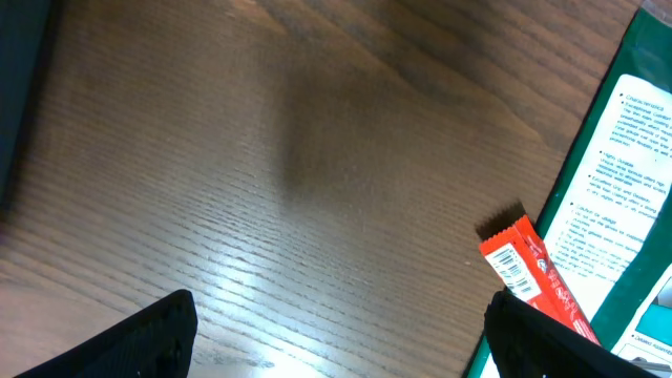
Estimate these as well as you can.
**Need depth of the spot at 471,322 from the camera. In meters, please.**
0.210 m, roughly.

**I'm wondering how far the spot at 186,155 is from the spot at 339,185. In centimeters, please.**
It comes to 8.7 cm.

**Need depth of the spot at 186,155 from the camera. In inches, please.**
Estimated at 7.5 in.

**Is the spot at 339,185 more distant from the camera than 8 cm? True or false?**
True.

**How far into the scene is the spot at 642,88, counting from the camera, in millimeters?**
Depth: 193 mm.

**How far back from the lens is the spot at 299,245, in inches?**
Its depth is about 7.8 in.

